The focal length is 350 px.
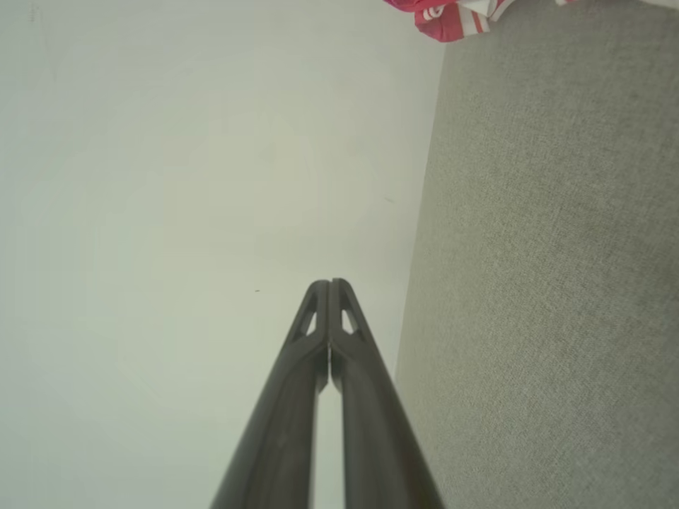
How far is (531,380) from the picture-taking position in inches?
8.01

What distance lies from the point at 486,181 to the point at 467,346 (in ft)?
0.459

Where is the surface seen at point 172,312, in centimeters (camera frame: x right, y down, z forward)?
(-28.9, 10.1, 59.5)

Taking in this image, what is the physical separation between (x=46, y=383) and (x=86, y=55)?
0.578 meters

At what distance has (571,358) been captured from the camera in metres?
0.173

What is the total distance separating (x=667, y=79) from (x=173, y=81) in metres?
0.540

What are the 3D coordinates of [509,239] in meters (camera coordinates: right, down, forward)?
(0.116, -0.010, 0.236)

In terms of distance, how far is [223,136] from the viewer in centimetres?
53.6

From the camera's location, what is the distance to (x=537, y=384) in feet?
0.650

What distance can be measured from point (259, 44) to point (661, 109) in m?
0.495

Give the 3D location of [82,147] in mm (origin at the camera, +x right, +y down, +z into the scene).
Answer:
(-366, -152, 500)

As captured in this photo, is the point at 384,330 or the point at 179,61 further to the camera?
the point at 384,330

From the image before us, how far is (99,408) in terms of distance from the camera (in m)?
0.653

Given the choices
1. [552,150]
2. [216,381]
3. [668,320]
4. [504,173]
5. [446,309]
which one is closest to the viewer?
[668,320]

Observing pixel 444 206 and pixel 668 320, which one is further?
pixel 444 206

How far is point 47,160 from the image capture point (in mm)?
501

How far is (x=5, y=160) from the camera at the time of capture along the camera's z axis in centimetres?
49.6

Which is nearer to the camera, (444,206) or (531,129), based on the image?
(531,129)

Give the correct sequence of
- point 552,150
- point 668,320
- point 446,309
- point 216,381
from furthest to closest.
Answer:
point 216,381, point 446,309, point 552,150, point 668,320

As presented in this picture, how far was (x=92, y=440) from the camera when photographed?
2.211 feet

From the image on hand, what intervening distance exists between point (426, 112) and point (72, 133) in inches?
19.99

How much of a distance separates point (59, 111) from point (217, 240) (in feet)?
0.883

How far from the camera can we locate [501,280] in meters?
0.244
